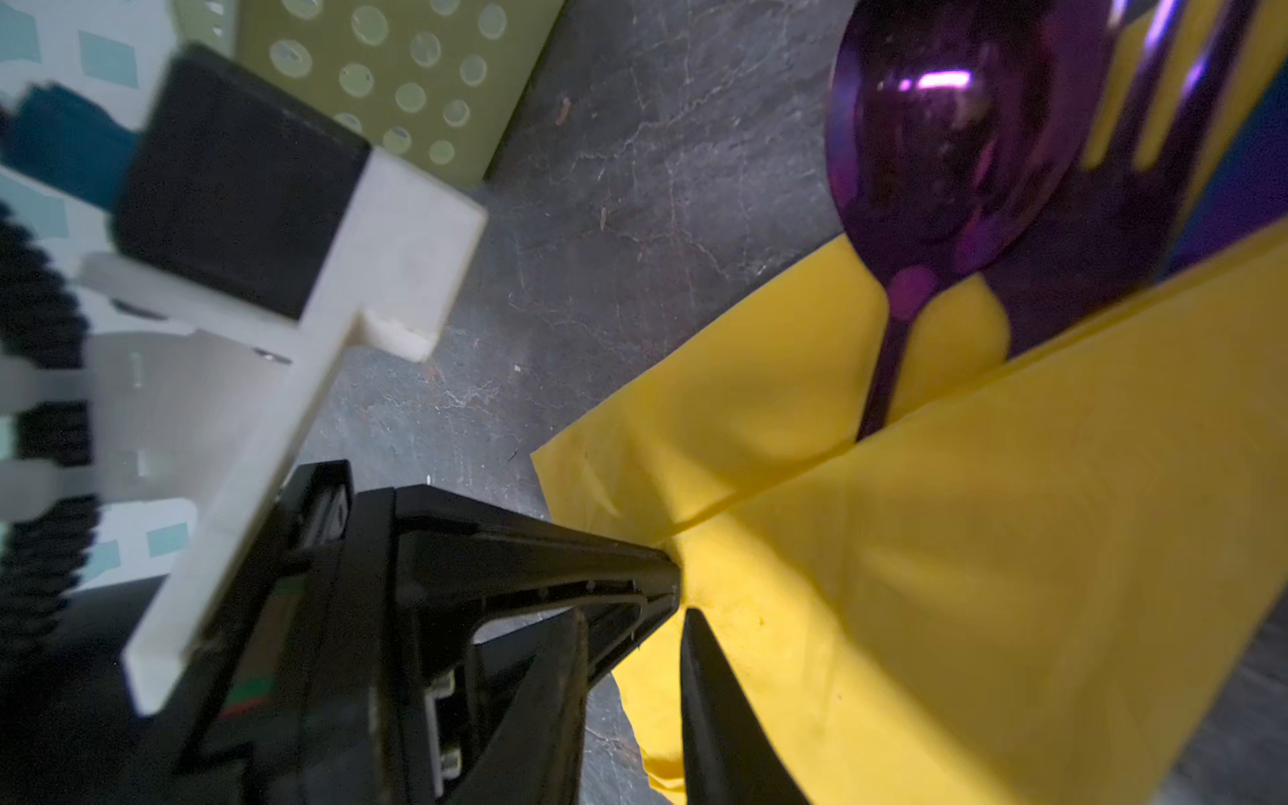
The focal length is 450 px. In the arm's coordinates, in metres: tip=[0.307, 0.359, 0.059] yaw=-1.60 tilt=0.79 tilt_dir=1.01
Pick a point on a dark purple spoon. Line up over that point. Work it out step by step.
Dark purple spoon: pixel (963, 98)
Where the gripper would land: (725, 566)
Offset right in the image ≈ 0.049 m
Offset up in the image ≈ 0.098 m
Image right, in the arm's axes = (cos(yaw), sin(yaw)) = (cos(-1.60), sin(-1.60)) = (-0.029, -1.000)
Image up, in the arm's axes = (-sin(yaw), cos(yaw)) = (1.000, -0.029)
Move = offset right × image right + offset up × image up = 0.049 × (-0.029, -1.000) + 0.098 × (1.000, -0.029) = (0.097, -0.052) m
New position = tip + move = (0.307, 0.359) + (0.097, -0.052) = (0.404, 0.307) m
Length of the move = √(0.097² + (-0.052)²) = 0.110 m
Already lined up (within 0.02 m)? 0.110 ≥ 0.02, so no
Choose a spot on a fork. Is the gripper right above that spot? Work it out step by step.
Fork: pixel (1089, 253)
Where the gripper would land: (725, 566)
Offset right in the image ≈ 0.067 m
Offset up in the image ≈ 0.072 m
Image right, in the arm's axes = (cos(yaw), sin(yaw)) = (cos(-1.60), sin(-1.60)) = (-0.029, -1.000)
Image up, in the arm's axes = (-sin(yaw), cos(yaw)) = (1.000, -0.029)
Move = offset right × image right + offset up × image up = 0.067 × (-0.029, -1.000) + 0.072 × (1.000, -0.029) = (0.070, -0.069) m
New position = tip + move = (0.307, 0.359) + (0.070, -0.069) = (0.377, 0.290) m
Length of the move = √(0.070² + (-0.069)²) = 0.098 m
Lined up (within 0.02 m)? 0.098 ≥ 0.02, so no
